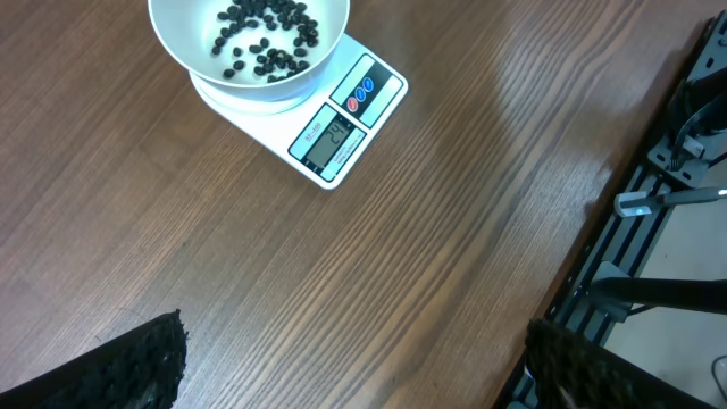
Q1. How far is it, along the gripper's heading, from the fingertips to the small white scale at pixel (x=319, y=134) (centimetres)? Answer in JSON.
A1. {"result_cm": 30.1}

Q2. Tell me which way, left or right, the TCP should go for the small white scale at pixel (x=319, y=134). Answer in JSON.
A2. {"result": "left"}

